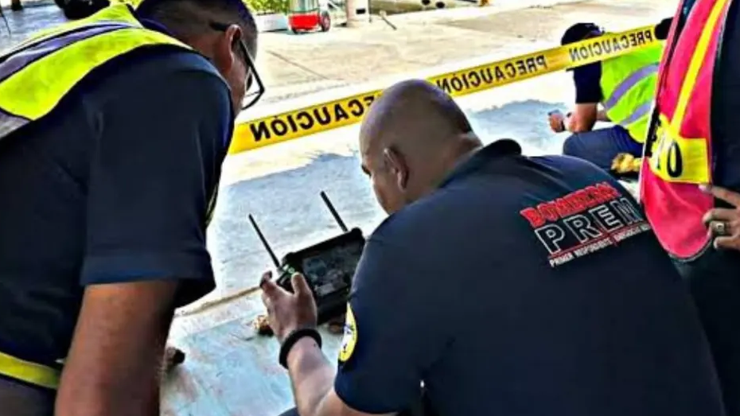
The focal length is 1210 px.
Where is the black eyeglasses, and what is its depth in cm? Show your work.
Position in the image: (250, 70)
Edges: (223, 23), (259, 100)
Size in the image = sqrt((259 - 223)^2 + (100 - 23)^2) = 85 px
Real size: about 13.5 cm
Depth = focal length * real size / size in the image = 1210 * 13.5 / 85 = 192.2 cm
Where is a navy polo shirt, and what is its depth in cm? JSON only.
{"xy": [89, 202], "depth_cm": 154.4}
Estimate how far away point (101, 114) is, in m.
1.547
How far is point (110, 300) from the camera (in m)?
1.538
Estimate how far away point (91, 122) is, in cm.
154.7
